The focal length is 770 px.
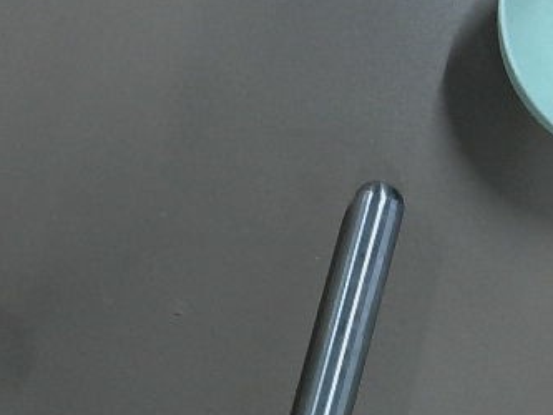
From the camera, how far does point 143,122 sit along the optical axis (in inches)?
14.82

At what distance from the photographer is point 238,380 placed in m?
0.363

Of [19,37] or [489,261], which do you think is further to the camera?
[19,37]

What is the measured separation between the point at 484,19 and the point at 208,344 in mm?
207

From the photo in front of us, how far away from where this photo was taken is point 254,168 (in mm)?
371

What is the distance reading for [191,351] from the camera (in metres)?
0.365

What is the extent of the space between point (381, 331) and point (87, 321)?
0.138 metres

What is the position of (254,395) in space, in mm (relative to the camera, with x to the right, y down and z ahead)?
(-10, 88, 362)

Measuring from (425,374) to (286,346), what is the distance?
67 mm

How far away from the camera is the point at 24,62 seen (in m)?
0.382

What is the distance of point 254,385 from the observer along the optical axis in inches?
14.27

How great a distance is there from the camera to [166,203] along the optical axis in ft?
1.222

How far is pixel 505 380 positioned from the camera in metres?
0.355

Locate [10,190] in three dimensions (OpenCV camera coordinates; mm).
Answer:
(-126, -8, 377)

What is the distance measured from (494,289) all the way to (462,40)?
123 mm

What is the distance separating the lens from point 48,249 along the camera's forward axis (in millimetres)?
374

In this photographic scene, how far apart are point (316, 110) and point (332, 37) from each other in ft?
0.122

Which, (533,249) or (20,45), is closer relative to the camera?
(533,249)

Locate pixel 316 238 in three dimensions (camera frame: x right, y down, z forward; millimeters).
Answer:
(19, 15, 367)

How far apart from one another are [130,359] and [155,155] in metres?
0.097
